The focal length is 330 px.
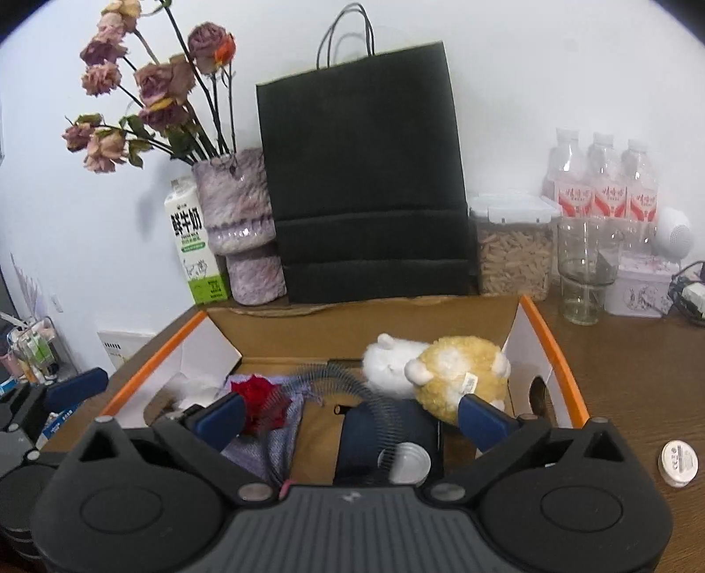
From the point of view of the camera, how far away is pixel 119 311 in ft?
2.881

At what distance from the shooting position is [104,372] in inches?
7.40

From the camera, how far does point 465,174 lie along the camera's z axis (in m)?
0.434

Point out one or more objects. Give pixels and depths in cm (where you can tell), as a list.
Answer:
- small white disc (679, 463)
- glass (582, 273)
- black paper bag (366, 185): 37.9 cm
- milk carton (196, 251): 52.4 cm
- grain jar (513, 251): 36.3 cm
- coiled braided cable (348, 388)

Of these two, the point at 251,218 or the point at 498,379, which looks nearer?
the point at 498,379

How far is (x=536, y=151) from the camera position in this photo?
380mm

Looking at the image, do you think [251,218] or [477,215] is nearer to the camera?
[477,215]

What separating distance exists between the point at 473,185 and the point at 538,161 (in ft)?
0.368

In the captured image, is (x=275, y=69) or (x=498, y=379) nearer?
(x=498, y=379)

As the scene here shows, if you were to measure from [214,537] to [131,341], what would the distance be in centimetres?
114.0

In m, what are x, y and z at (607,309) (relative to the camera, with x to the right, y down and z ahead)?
(0.330, -0.011, 0.332)

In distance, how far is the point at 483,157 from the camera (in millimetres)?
412

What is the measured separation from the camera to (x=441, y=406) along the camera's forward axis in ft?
0.585

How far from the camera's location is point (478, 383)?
0.171 meters

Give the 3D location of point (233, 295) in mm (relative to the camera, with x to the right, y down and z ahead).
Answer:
(-204, -40, 534)

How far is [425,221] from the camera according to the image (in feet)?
1.229

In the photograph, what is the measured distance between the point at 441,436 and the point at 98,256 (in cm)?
107.3

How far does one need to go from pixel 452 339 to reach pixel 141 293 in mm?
893
